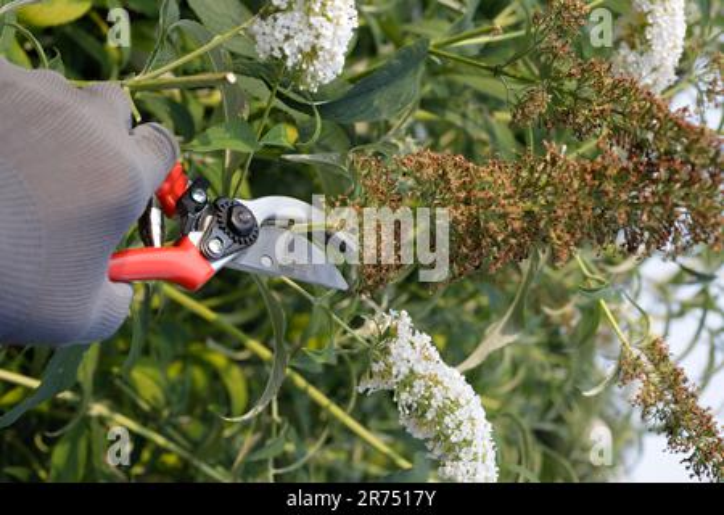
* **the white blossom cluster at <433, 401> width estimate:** 3.9 cm
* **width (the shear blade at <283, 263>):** 2.1 cm
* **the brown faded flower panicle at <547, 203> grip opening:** 5.4 cm
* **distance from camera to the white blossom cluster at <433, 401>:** 101.5 cm
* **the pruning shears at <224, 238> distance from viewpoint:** 93.5 cm
